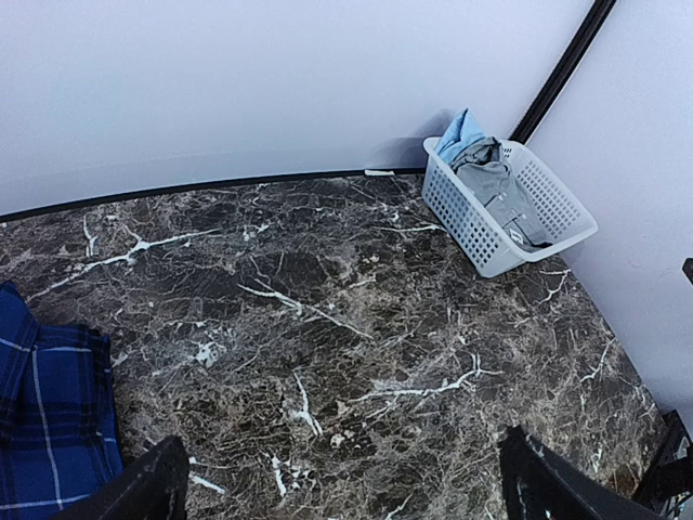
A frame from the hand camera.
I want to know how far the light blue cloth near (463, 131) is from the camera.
~22.7 in.
